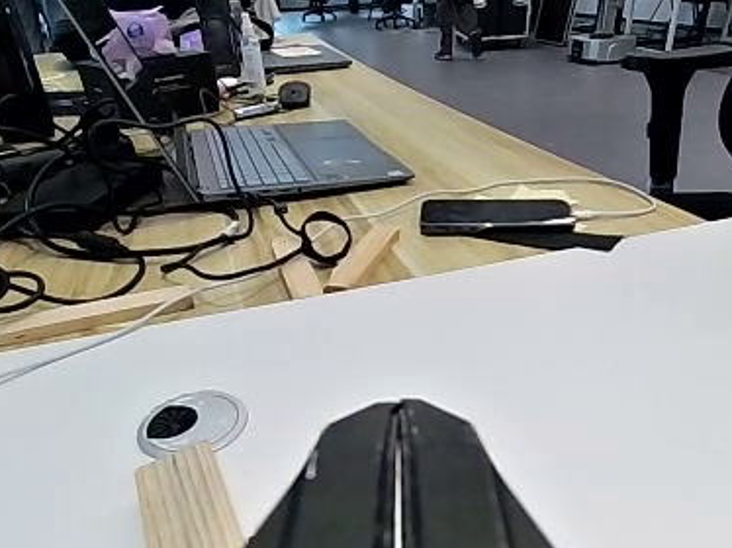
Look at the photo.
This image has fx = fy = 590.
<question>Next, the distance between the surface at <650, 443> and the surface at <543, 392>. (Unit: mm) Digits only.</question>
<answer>64</answer>
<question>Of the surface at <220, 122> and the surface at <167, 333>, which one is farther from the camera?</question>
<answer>surface at <220, 122></answer>
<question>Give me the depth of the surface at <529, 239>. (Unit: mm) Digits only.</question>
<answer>537</answer>
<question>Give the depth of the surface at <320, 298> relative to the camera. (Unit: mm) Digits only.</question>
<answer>449</answer>
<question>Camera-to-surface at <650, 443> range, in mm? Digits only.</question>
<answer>282</answer>
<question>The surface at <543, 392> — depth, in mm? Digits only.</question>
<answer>326</answer>
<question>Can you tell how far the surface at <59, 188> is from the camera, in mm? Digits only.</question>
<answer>670</answer>
